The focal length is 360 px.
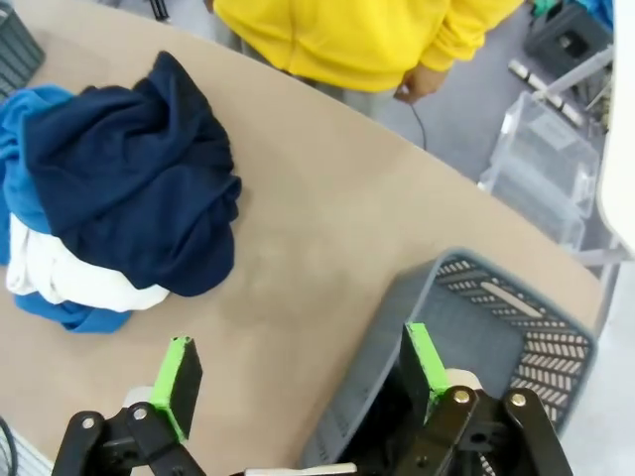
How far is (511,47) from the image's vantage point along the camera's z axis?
4.930 feet

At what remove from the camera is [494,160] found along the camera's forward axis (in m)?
1.31

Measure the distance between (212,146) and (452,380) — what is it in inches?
10.31

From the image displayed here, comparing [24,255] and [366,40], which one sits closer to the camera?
[24,255]

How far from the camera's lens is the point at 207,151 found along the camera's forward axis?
11.28 inches

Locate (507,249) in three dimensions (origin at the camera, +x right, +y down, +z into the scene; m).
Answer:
(0.242, 0.002, 0.416)

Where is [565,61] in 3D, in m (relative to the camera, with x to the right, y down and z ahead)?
(1.324, -0.993, 1.414)

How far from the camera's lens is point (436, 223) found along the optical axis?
40.8 centimetres

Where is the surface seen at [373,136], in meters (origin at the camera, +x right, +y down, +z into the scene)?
(0.067, -0.131, 0.410)

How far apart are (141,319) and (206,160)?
201 mm

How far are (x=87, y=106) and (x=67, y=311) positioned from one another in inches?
7.92

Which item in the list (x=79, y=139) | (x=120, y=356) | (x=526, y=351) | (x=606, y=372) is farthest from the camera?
(x=606, y=372)

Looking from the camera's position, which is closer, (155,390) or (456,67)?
(155,390)

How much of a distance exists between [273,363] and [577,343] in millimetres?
333

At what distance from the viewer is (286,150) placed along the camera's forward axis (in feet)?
1.30

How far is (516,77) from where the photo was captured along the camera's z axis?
1.48m

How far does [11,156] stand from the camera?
0.818 ft

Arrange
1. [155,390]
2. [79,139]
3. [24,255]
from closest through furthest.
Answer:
[155,390] → [79,139] → [24,255]

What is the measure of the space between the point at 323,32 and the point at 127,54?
0.27m

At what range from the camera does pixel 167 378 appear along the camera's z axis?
0.11 meters

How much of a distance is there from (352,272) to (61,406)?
0.40m

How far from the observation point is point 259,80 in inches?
15.82

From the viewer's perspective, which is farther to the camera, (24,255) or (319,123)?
(319,123)
